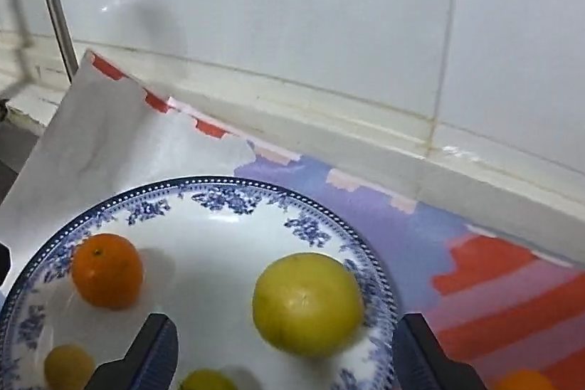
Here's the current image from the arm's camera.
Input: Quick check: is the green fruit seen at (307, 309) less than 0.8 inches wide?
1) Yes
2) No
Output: 2
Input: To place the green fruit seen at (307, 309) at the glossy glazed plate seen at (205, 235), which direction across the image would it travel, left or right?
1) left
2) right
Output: 1
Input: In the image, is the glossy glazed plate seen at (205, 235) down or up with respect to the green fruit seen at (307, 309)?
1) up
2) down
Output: 1
